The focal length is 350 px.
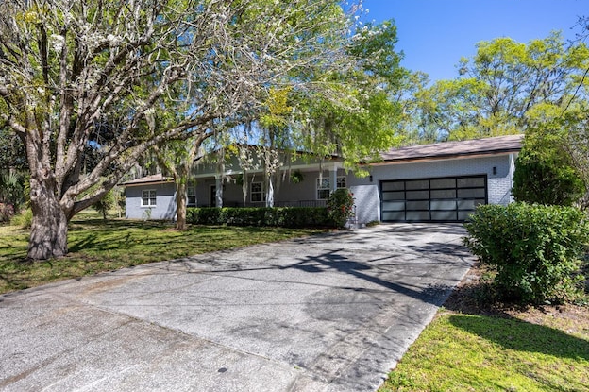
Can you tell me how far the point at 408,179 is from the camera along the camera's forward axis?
16247 millimetres

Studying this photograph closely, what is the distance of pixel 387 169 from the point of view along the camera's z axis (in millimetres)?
16385

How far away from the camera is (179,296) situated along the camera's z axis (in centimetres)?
519

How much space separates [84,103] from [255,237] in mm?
6918

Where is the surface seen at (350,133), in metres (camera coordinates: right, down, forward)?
(1.87, -2.08, 11.56)

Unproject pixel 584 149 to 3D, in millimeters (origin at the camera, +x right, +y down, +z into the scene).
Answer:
(5853, -933, 6996)

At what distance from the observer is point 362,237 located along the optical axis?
1158 cm

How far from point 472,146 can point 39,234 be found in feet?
52.1

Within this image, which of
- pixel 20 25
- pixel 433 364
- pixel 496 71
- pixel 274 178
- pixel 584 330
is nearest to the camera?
pixel 433 364

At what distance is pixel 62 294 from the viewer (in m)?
5.43

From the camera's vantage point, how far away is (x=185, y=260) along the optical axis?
8.27 metres

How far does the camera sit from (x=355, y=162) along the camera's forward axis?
12.8m

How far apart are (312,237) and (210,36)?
7.77 meters

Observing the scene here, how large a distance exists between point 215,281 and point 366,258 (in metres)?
3.43

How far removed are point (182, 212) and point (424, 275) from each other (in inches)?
460

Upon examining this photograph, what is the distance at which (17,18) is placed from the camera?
20.2 feet

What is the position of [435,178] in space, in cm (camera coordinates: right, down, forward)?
(637, -81, 1568)

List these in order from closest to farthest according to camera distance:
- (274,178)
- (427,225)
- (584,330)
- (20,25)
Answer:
(584,330) < (20,25) < (427,225) < (274,178)

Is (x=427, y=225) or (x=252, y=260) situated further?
(x=427, y=225)

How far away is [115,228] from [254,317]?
51.0 ft

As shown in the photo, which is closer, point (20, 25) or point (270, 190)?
point (20, 25)

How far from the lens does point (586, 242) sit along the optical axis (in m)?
4.10
